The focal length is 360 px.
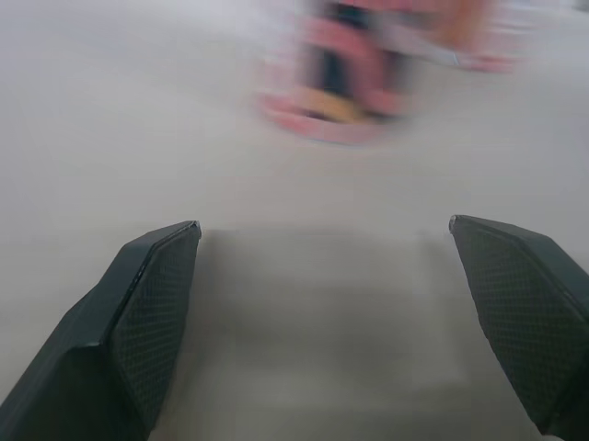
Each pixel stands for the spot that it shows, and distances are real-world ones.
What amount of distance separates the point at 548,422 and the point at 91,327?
0.260 ft

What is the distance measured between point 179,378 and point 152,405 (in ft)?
0.044

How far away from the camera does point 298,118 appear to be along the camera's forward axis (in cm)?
14.0

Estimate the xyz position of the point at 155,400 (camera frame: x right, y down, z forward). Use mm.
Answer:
(-27, 34, 68)

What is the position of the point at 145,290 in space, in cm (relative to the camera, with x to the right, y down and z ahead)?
(-2.7, 1.3, 6.6)

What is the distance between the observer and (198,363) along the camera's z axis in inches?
3.22

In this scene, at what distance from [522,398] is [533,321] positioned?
0.017 meters

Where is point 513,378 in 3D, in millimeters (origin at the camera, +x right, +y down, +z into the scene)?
(44, 32, 73)

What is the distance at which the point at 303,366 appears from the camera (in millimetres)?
82

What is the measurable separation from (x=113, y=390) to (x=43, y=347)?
13 millimetres

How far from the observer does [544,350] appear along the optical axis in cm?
6.3

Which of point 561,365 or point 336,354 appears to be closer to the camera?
point 561,365

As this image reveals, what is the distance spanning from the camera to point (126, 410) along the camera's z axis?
0.062 meters

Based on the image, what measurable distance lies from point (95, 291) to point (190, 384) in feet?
0.101

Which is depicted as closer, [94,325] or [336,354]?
[94,325]

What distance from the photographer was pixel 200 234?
0.337 feet

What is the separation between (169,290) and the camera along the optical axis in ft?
0.249

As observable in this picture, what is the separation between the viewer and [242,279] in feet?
0.326

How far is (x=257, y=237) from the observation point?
111 millimetres
